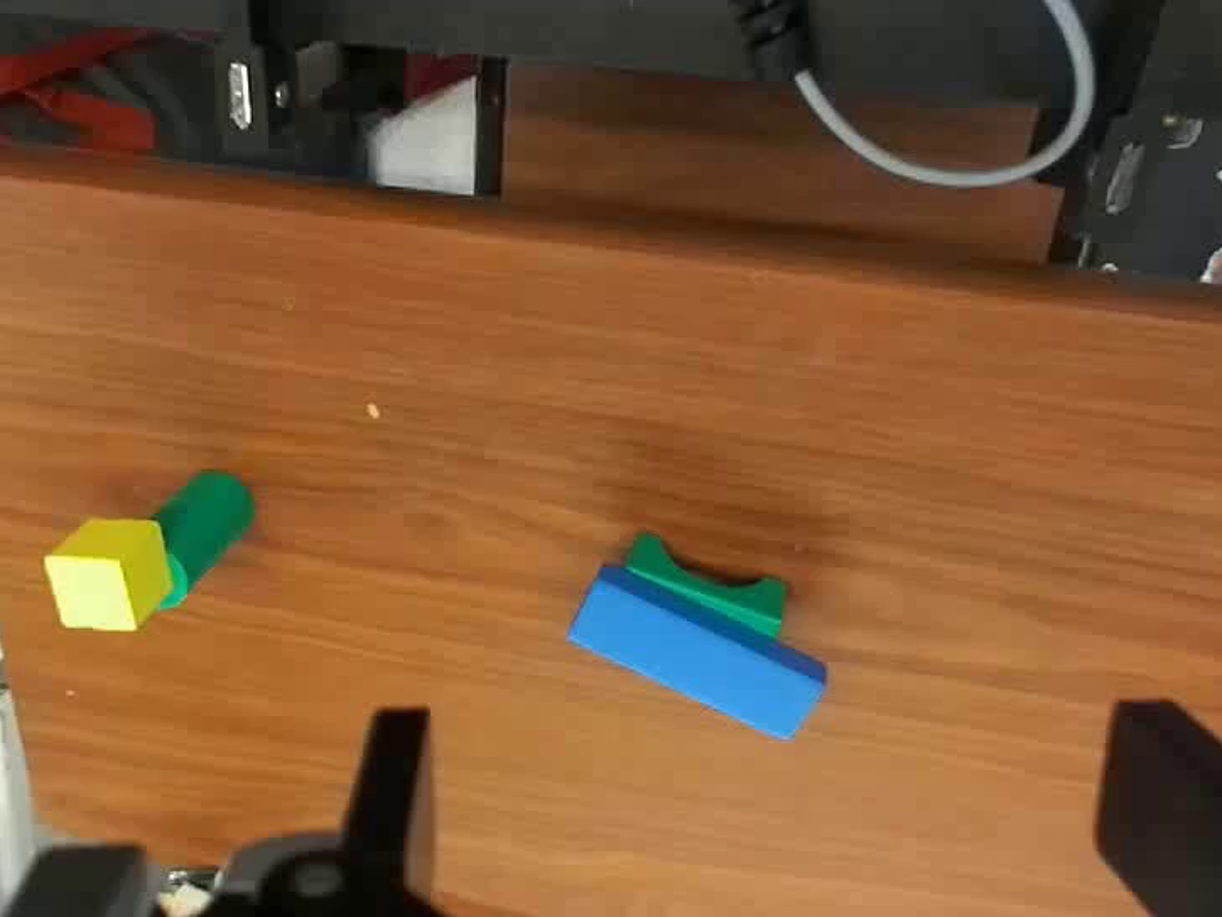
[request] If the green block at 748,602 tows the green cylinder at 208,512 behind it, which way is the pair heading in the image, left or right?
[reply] Right
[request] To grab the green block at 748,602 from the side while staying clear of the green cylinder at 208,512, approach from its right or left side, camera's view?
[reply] Right
